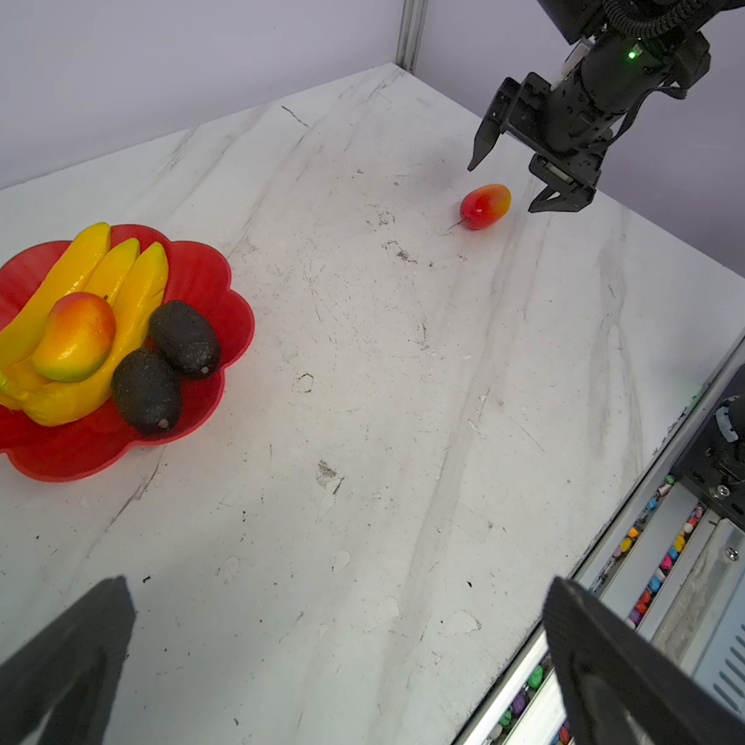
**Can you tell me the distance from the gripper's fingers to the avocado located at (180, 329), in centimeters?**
roughly 31.1 cm

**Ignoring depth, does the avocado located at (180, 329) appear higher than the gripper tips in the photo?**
Yes.

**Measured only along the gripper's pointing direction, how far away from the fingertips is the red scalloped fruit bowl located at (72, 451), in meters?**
0.206 m from the fingertips.

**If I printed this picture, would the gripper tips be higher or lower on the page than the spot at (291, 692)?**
In the picture, the gripper tips appear higher than the spot at (291, 692).

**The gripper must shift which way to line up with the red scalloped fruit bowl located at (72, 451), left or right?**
Easy: left.

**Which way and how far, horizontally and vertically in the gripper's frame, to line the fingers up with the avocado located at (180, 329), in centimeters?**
The alignment correction needed for the avocado located at (180, 329) in the gripper frame is 13.5 cm to the left and 4.7 cm down.

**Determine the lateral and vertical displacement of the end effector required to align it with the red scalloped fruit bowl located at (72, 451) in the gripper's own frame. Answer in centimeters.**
Move the gripper 20.7 cm to the left and 11.3 cm down.

